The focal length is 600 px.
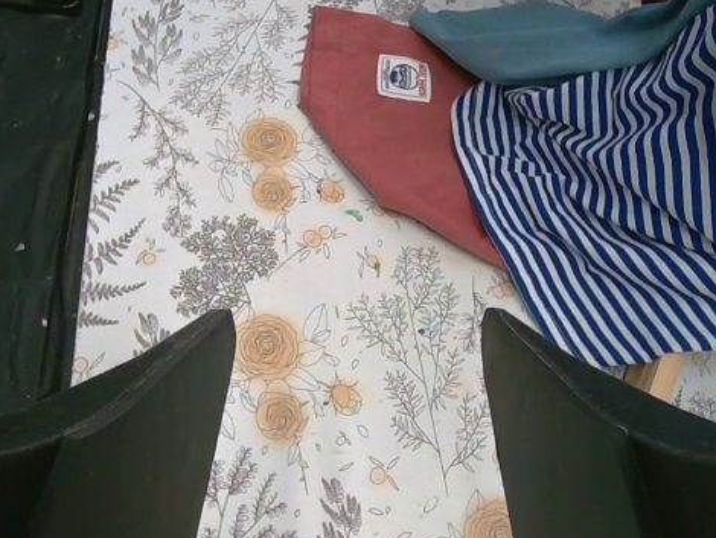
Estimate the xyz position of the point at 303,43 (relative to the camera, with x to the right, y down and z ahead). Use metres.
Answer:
(-0.042, -0.174, 0.456)

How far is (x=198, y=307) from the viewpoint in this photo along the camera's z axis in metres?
0.36

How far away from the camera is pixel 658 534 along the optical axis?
0.204 feet

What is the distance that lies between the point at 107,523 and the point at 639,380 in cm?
35.8

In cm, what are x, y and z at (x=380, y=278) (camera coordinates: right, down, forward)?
(1.4, 0.6, 38.9)

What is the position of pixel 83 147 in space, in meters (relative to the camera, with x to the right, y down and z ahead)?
(-0.182, -0.081, 0.393)

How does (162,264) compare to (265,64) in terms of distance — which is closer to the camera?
(162,264)

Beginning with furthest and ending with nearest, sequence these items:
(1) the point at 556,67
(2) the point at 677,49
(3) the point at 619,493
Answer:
(1) the point at 556,67
(2) the point at 677,49
(3) the point at 619,493

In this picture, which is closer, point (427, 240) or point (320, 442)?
point (320, 442)

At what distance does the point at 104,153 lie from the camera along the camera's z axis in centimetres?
39.0

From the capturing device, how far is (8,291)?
34.8cm

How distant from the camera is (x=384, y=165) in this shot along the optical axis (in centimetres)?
41.6

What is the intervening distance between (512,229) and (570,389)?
0.32 m

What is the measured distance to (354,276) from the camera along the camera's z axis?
0.39 meters

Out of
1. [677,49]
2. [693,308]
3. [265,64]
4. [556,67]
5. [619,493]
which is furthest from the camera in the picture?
[265,64]

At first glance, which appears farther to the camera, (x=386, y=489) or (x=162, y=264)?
(x=162, y=264)

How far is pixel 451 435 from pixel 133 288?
209mm

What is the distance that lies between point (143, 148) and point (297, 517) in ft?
0.82

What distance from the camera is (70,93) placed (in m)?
0.41

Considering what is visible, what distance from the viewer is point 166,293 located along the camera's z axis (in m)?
0.36

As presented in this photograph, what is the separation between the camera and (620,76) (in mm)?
369

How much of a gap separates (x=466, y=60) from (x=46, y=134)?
0.976 ft

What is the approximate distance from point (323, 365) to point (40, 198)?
0.21 metres
